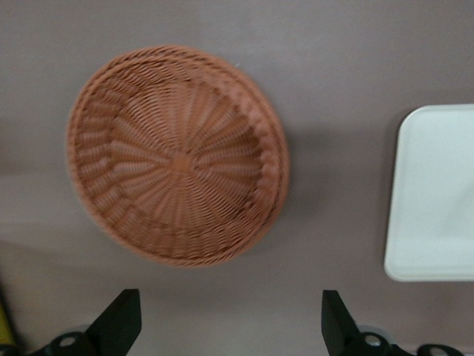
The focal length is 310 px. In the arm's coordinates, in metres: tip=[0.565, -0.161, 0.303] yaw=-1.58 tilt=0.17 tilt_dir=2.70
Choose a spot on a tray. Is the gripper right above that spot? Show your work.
Tray: pixel (445, 191)
Going straight down, the gripper lands at: (261, 169)
Offset right in the picture ≈ 0.265 m
Offset up in the picture ≈ -0.037 m
Picture right, in the arm's axes = (cos(yaw), sin(yaw)) = (cos(-1.58), sin(-1.58)) = (-0.009, -1.000)
Picture up, in the arm's axes = (-sin(yaw), cos(yaw)) = (1.000, -0.009)
Move = offset right × picture right + offset up × picture up = 0.265 × (-0.009, -1.000) + (-0.037) × (1.000, -0.009) = (-0.039, -0.265) m
Target = tip + move = (0.565, -0.161) + (-0.039, -0.265) = (0.526, -0.426) m
Distance to move = √((-0.039)² + (-0.265)²) = 0.268 m
Lined up (within 0.02 m)? 0.268 ≥ 0.02, so no
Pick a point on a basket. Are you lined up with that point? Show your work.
Basket: pixel (180, 154)
Going straight down, the gripper lands at: (261, 169)
Offset right in the picture ≈ -0.115 m
Offset up in the picture ≈ 0.017 m
Picture right, in the arm's axes = (cos(yaw), sin(yaw)) = (cos(-1.58), sin(-1.58)) = (-0.009, -1.000)
Picture up, in the arm's axes = (-sin(yaw), cos(yaw)) = (1.000, -0.009)
Move = offset right × picture right + offset up × picture up = -0.115 × (-0.009, -1.000) + 0.017 × (1.000, -0.009) = (0.018, 0.115) m
Target = tip + move = (0.565, -0.161) + (0.018, 0.115) = (0.583, -0.046) m
Distance to move = √(0.018² + 0.115²) = 0.116 m
Lined up (within 0.02 m)? 0.116 ≥ 0.02, so no
